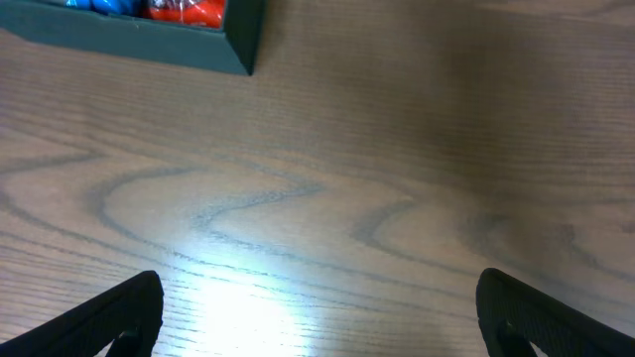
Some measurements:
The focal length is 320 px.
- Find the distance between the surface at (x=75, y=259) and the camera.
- The distance between the camera and the surface at (x=75, y=259) comes out to 10.9 inches.
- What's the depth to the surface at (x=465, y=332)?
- Along the camera's viewing axis, the surface at (x=465, y=332) is 10.5 inches out.
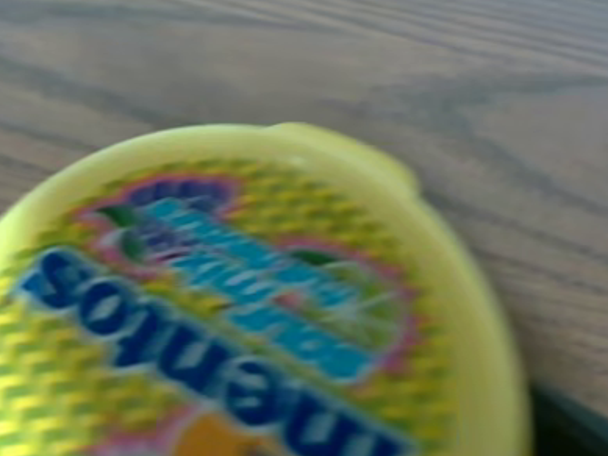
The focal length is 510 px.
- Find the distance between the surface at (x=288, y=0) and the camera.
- The distance between the camera and the surface at (x=288, y=0) comes out to 8.7 inches.
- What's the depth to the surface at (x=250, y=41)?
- Along the camera's viewing axis, the surface at (x=250, y=41) is 8.0 inches out.
